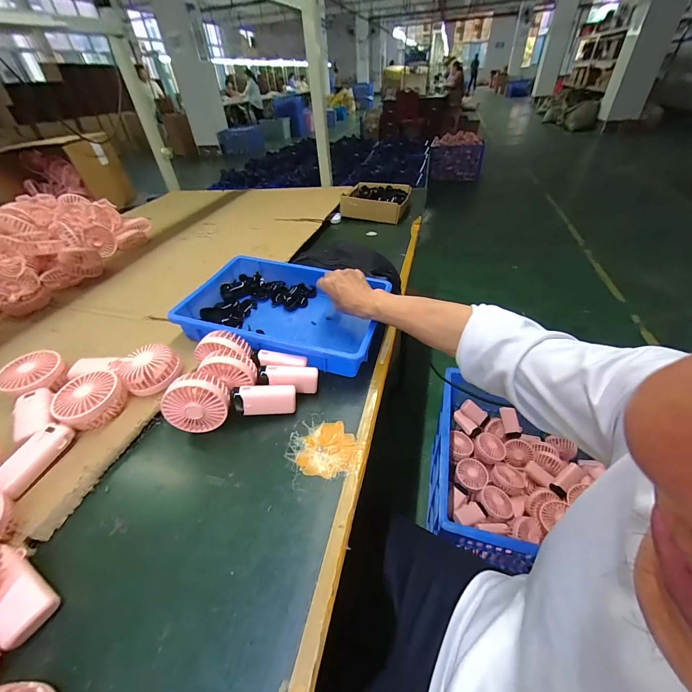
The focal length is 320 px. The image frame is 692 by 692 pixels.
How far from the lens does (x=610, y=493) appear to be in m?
0.241

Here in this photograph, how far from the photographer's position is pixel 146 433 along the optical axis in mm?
478

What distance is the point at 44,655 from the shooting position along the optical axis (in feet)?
0.966

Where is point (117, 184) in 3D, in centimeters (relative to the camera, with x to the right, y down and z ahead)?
(-92.2, -65.0, 128.3)

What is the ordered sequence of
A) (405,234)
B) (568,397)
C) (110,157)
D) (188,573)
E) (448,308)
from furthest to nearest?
(110,157) → (405,234) → (448,308) → (188,573) → (568,397)

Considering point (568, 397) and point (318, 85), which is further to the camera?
point (318, 85)

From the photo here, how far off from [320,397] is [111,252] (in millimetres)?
842

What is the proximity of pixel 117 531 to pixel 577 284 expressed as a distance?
2283 mm

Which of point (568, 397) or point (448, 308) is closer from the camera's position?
point (568, 397)

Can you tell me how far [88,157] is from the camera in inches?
44.93

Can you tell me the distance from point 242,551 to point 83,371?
40.2 cm

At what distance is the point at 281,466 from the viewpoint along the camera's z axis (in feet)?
1.413

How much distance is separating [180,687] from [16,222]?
100.3 cm

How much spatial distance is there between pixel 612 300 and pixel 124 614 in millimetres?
2462

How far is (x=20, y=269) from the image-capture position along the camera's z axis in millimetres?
724

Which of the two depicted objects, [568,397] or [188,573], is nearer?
[568,397]

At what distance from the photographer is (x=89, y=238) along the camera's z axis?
0.878 meters

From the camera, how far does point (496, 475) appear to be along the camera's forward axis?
2.971 ft

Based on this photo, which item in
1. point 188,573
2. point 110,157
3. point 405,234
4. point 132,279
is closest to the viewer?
point 188,573

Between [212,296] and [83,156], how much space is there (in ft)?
3.269

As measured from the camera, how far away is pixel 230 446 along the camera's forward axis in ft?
1.503

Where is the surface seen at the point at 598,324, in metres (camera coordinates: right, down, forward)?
(1.310, -0.109, 1.651)

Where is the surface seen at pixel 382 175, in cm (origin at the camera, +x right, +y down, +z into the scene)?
(28.7, -132.6, 247.7)
